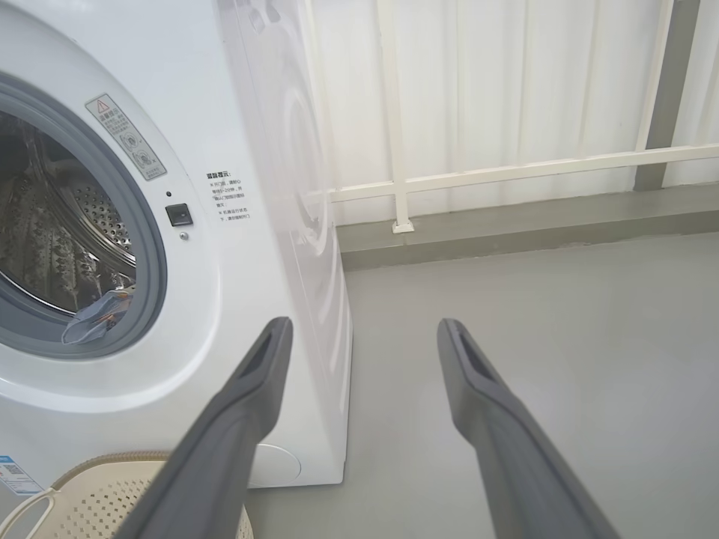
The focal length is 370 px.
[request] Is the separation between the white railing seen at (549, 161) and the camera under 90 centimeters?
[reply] No
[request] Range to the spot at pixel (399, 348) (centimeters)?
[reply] 85.8 centimeters
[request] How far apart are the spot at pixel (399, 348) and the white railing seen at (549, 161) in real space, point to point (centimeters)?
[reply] 84.8 centimeters
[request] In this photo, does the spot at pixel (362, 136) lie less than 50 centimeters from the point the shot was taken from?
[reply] No
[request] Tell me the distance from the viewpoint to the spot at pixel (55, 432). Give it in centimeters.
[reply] 50.0 centimeters
